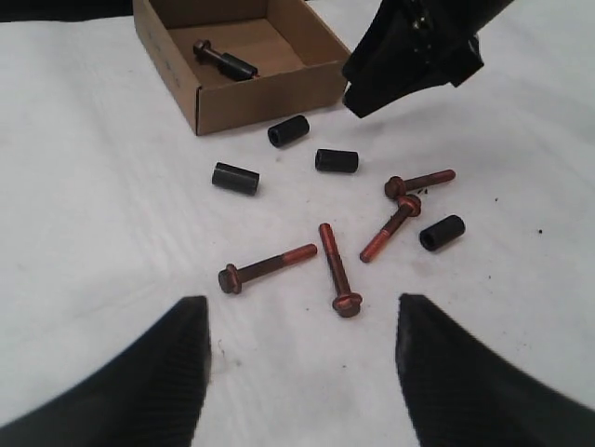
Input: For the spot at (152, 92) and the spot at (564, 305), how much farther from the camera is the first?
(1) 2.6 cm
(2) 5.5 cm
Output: 2
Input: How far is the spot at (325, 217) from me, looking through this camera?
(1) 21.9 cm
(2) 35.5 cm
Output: 2
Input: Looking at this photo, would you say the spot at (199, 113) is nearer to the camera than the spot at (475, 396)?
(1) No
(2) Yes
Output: 1
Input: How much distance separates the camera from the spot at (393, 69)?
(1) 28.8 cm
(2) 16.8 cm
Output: 1
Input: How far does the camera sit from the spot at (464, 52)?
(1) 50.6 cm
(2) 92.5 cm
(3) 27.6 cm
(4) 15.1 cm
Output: 3
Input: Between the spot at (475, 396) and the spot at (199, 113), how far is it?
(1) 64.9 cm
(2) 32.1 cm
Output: 2
